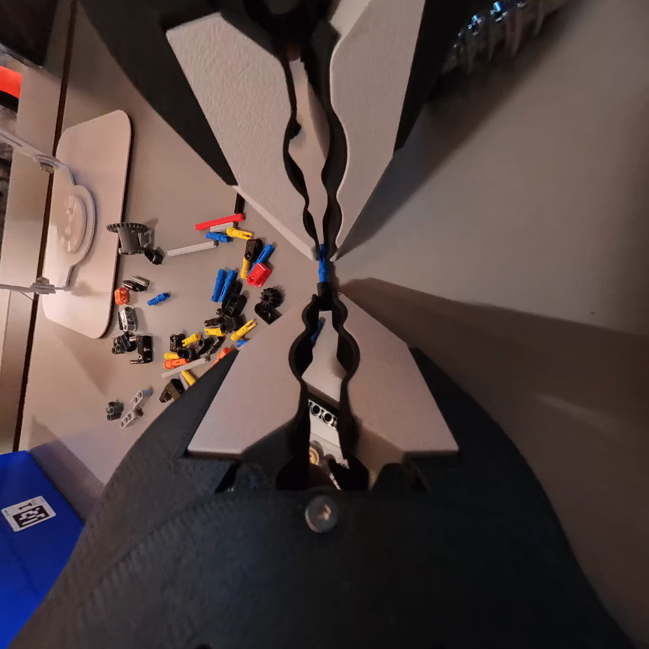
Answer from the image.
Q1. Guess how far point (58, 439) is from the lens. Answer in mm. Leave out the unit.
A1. 324

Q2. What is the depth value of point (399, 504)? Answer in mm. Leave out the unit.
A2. 50

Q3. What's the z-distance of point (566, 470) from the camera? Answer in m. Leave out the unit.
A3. 0.106

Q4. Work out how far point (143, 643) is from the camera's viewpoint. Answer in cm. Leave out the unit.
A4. 3.6

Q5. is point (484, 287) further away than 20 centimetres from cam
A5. no

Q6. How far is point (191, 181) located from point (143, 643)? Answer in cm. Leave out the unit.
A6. 25.2

